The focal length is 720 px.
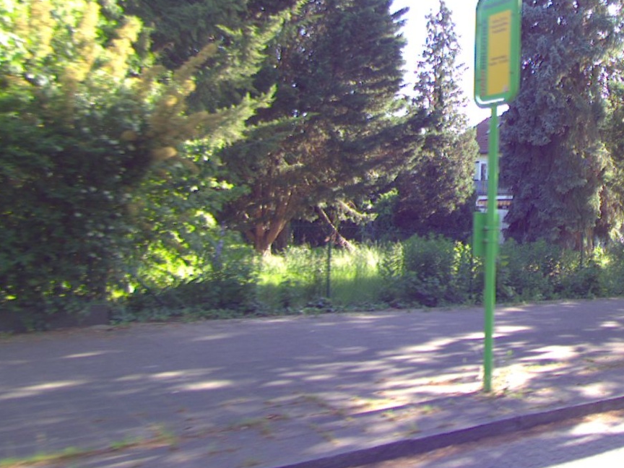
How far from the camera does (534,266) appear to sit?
14412 mm

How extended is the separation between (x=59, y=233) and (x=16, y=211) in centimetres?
95

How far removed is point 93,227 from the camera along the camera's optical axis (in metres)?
8.47

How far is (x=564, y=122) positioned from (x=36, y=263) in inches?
773

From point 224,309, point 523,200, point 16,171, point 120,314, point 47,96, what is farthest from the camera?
point 523,200

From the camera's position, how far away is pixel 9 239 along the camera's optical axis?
8108 millimetres

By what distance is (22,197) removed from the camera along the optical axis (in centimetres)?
807

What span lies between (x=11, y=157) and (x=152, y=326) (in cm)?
218

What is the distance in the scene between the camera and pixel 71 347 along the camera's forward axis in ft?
23.7

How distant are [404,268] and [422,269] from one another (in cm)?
60

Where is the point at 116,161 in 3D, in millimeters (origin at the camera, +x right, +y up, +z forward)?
(-2093, 773, 8511)

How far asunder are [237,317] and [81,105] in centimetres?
292

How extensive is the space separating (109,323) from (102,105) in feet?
7.56

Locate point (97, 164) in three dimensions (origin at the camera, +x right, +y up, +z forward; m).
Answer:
(-2.23, 0.71, 8.29)

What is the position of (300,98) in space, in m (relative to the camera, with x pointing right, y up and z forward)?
(-0.25, 3.66, 20.58)

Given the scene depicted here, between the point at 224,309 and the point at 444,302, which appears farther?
the point at 444,302

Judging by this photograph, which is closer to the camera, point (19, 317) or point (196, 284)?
point (19, 317)

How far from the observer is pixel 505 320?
9302 mm

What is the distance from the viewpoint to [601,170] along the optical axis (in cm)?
2467

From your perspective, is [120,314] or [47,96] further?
[120,314]

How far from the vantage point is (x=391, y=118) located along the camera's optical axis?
2458 cm

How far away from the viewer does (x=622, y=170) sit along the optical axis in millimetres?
20825

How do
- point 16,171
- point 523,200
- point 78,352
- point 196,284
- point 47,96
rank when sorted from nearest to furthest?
point 78,352
point 16,171
point 47,96
point 196,284
point 523,200
